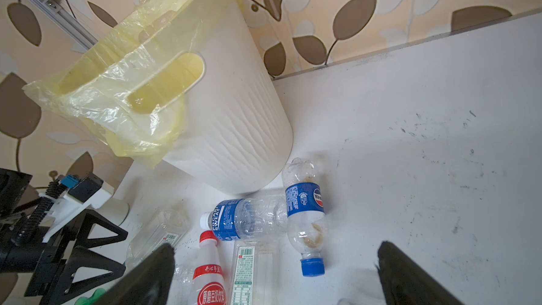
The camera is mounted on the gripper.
Sliding the blue-capped bottle at (305, 213) over to the loose yellow bag at (110, 86) would move it in the image in this vertical direction: up.
Horizontally in the image, the blue-capped bottle at (305, 213) is, relative to the loose yellow bag at (110, 86), to the right.
depth from camera, the loose yellow bag at (110, 86) vs the blue-capped bottle at (305, 213): closer
